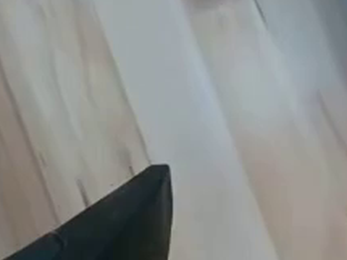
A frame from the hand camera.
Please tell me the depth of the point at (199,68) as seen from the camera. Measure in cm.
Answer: ~28.0cm.
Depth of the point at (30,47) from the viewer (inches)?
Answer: ~11.1in.
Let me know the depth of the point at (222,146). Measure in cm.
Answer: ~27.9cm.
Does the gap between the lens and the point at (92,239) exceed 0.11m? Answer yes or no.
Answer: No.
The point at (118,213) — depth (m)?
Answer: ~0.084m.
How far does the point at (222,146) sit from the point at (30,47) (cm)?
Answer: ~11.2cm.
